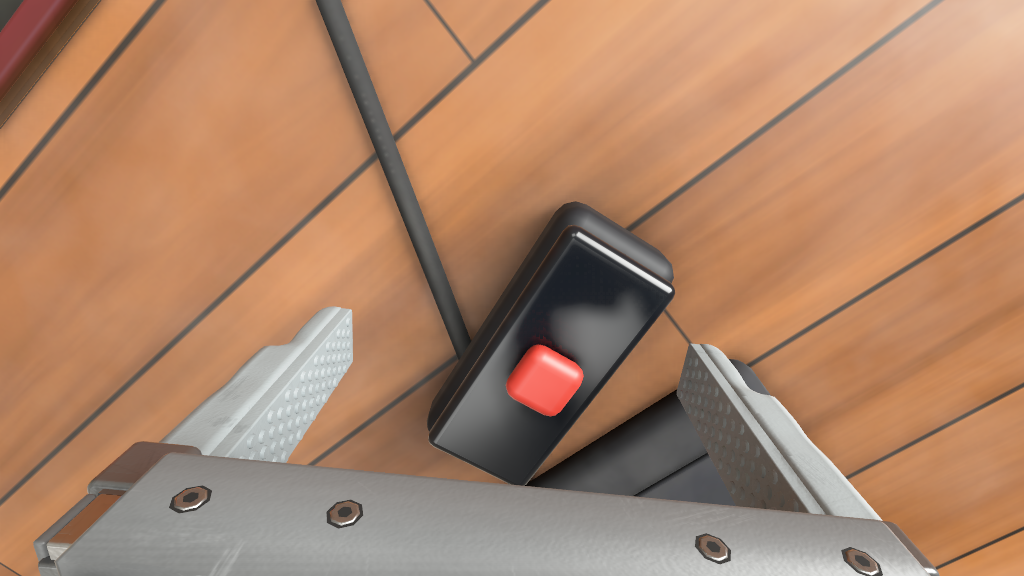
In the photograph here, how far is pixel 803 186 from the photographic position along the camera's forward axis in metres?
0.176

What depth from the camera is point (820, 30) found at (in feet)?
0.519

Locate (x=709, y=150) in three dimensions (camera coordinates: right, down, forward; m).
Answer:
(0.070, -0.049, 0.172)

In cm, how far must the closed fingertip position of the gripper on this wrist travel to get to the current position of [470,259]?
4.6

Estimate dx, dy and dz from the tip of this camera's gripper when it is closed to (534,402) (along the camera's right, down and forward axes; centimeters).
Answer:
(0.5, 1.7, 0.1)

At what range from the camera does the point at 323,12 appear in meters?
0.156

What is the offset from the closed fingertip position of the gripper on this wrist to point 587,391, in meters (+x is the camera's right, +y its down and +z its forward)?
(0.025, 0.015, 0.009)

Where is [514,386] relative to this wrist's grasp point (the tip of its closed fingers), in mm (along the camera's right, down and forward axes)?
(-1, 11, 0)

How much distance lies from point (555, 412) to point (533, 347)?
24 mm

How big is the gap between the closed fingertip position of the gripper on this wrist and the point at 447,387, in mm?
42

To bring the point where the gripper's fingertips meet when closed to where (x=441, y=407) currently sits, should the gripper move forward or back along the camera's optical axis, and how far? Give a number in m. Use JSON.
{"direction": "forward", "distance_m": 0.026}

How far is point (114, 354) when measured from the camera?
0.206 m

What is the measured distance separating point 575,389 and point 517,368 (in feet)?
0.068

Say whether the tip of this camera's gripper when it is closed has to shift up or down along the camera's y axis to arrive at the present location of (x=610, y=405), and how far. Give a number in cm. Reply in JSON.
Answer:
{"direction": "down", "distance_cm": 3.0}

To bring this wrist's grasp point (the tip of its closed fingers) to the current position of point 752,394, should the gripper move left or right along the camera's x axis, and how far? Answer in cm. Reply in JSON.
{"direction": "right", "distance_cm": 6.3}

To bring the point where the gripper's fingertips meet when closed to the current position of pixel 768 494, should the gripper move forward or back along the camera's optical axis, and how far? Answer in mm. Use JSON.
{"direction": "back", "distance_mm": 57}

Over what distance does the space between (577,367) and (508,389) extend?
24mm

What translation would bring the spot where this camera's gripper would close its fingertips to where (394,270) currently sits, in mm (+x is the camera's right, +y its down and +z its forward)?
(-48, -28, 28)

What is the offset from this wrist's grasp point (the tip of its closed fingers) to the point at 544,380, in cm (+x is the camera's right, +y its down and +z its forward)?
(0.9, 0.9, -0.3)

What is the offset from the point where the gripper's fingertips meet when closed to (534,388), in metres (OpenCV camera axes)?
(0.005, 0.012, -0.001)
